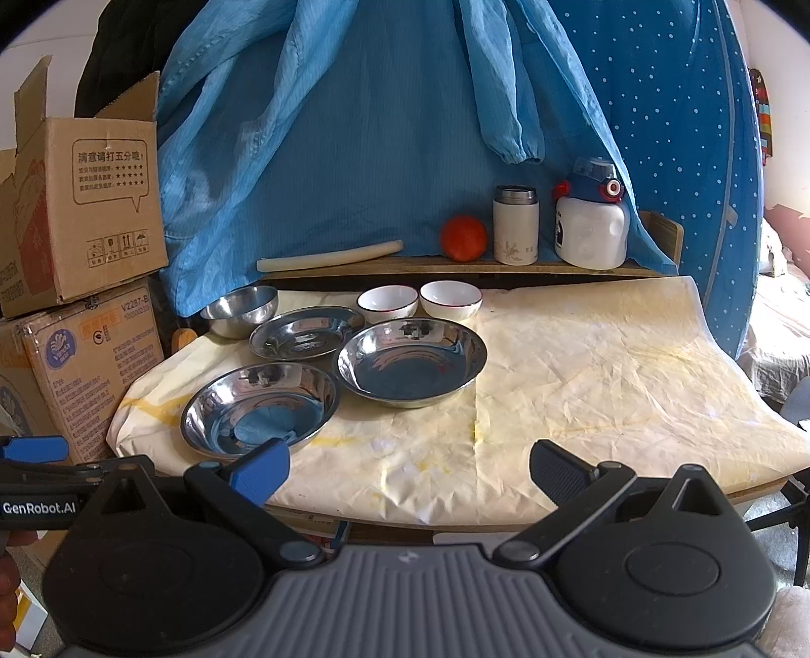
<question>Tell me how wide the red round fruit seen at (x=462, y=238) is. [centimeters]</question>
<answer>6.9 centimeters</answer>
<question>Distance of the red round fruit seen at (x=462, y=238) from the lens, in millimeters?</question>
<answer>517 millimeters</answer>
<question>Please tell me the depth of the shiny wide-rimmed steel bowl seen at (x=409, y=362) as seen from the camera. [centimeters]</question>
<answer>42.9 centimeters</answer>
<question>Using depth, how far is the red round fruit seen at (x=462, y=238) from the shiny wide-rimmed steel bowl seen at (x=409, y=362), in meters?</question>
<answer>0.206 meters</answer>
